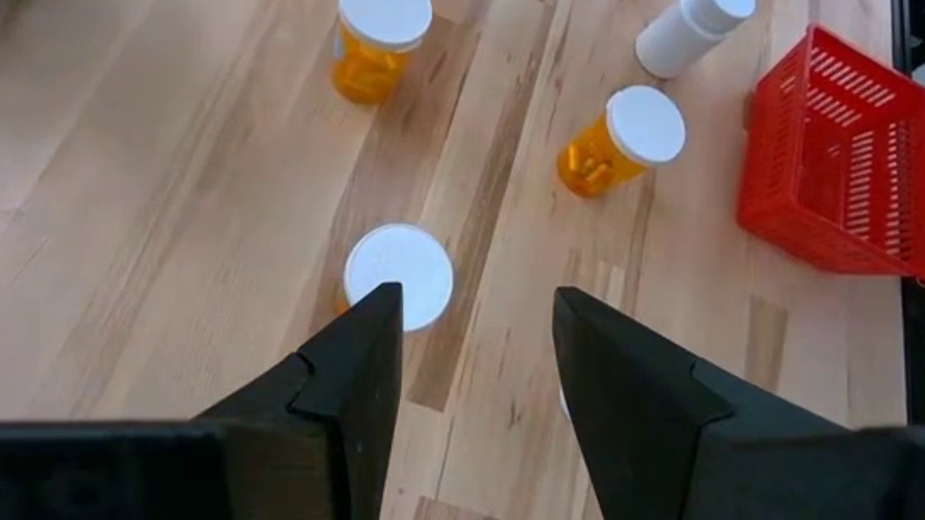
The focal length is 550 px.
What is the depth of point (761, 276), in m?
0.37
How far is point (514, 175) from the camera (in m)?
0.33
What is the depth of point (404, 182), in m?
0.31
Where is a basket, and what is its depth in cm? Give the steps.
Pixel: (839, 148)
Endpoints: (834, 271), (852, 47)
Size in the image = √((852 − 834)² + (271 − 47)²) = 225 px
True size ≈ 16.0 cm
Distance = focal length × true size / size in the image = 550 × 16.0 / 225 = 39.1 cm
